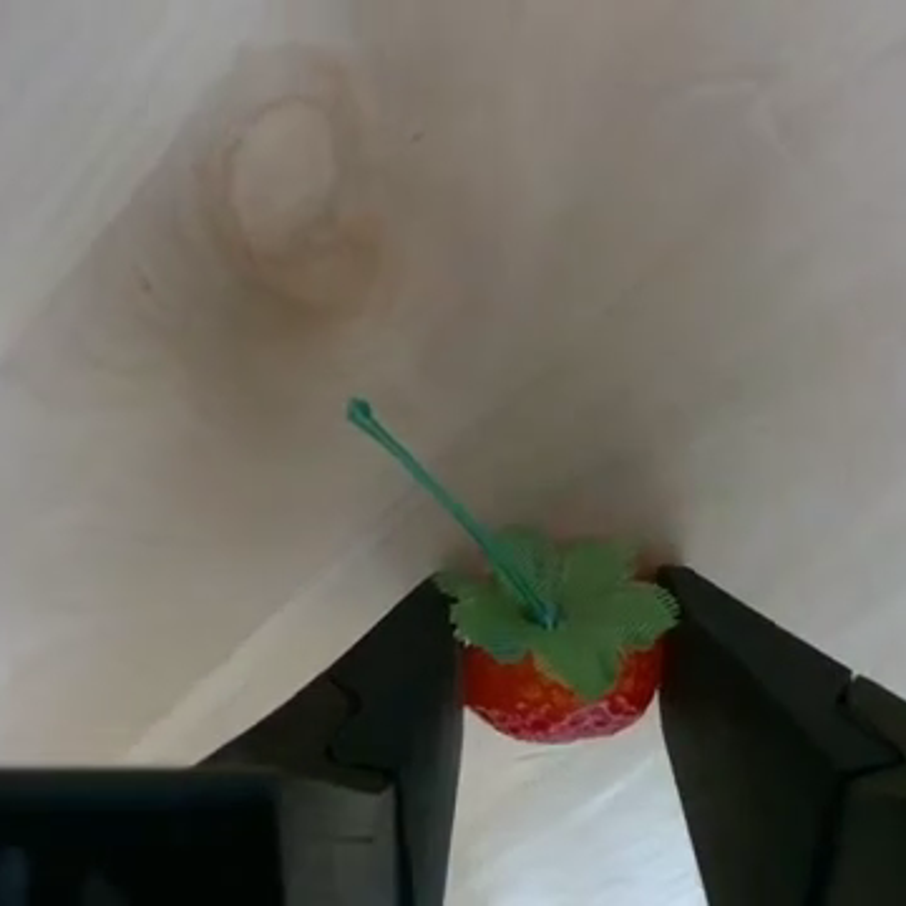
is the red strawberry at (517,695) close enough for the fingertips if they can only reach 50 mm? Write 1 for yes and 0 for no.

1

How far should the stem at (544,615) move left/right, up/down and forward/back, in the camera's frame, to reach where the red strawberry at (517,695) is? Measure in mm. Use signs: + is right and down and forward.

[-3, 9, -1]

